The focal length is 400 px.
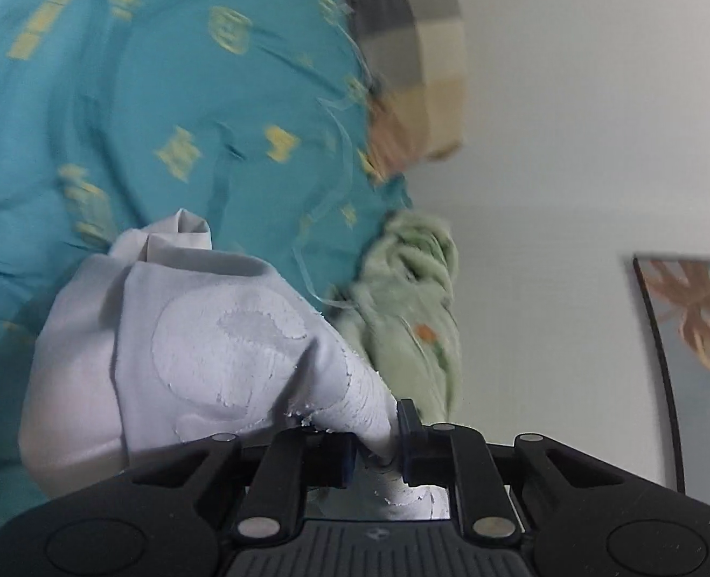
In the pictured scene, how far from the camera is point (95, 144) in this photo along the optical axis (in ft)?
1.01

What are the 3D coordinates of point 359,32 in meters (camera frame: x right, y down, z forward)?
(0.002, -0.667, 0.891)

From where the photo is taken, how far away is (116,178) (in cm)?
33.5

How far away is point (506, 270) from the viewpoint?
4.277ft

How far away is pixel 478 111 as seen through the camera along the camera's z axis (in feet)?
4.26

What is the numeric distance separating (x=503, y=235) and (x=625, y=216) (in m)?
0.53

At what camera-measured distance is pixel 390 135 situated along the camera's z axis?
1087 mm

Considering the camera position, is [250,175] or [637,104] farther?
[637,104]

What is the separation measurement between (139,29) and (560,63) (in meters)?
1.28

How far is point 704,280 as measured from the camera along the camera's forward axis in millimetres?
974

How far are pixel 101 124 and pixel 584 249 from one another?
1.43 metres

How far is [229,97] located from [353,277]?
53.3cm

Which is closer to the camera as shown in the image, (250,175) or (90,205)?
(90,205)

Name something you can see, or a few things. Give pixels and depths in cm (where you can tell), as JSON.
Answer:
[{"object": "teal bedspread", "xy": [132, 101], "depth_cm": 34.7}, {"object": "pale green cloth", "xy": [412, 317], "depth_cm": 77.2}, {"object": "white garment", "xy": [213, 349]}, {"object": "checked pillow", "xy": [406, 47], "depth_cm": 96.8}]

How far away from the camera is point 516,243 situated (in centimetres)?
137.9

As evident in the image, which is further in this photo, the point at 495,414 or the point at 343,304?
the point at 495,414

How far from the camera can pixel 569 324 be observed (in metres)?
1.08

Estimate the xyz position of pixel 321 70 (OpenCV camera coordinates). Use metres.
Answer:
(-0.074, -0.457, 0.754)
